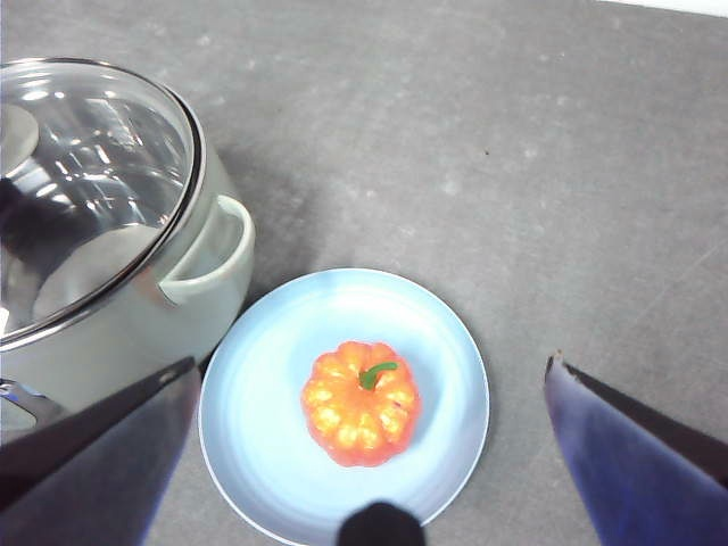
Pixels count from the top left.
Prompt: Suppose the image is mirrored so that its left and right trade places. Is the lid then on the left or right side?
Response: Right.

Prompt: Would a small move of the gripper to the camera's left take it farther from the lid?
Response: No.

